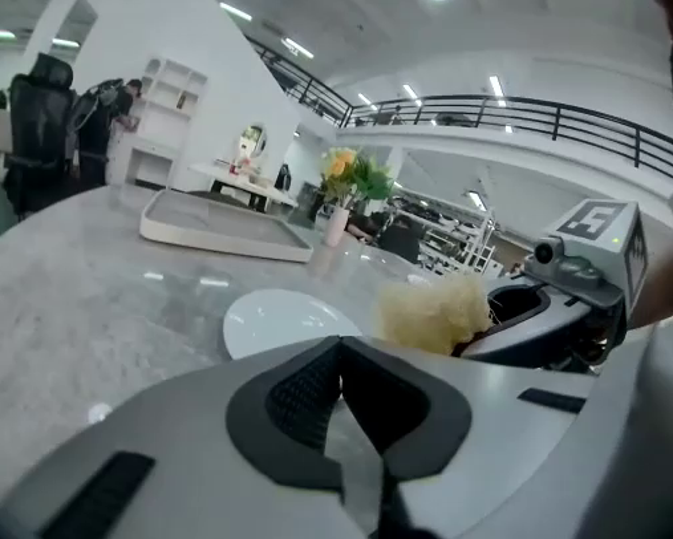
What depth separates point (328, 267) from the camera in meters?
0.447

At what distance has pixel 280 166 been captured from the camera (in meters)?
3.095

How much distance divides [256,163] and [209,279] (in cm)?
330.3

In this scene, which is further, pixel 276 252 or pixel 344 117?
pixel 344 117

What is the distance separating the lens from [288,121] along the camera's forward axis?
2.752 metres

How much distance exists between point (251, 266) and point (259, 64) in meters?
3.575

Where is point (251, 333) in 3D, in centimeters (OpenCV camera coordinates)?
(-7.8, 6.1, 17.8)

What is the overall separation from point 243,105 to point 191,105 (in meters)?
0.753

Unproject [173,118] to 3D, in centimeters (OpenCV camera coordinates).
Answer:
(-221.7, -192.5, 177.5)

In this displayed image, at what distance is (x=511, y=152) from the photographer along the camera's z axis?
1.942 meters

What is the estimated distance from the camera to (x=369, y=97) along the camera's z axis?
3.838 meters

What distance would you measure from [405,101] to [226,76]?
135.78 inches

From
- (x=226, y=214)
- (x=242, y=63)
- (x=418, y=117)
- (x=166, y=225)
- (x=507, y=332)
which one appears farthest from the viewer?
(x=418, y=117)

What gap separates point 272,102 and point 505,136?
3.533 metres

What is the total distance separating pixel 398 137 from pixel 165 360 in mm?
4302

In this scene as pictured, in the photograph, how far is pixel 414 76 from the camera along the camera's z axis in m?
2.678

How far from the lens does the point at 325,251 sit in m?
0.543

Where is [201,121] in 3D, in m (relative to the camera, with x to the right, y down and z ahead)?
(-1.905, -1.982, 2.007)

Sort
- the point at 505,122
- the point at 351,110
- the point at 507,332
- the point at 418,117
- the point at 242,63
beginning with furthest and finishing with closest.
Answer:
the point at 351,110 → the point at 418,117 → the point at 505,122 → the point at 242,63 → the point at 507,332

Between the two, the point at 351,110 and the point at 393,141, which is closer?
the point at 393,141

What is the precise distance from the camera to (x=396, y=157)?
335.0 centimetres

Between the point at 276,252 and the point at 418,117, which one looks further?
the point at 418,117

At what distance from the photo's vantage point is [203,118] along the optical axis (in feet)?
6.585
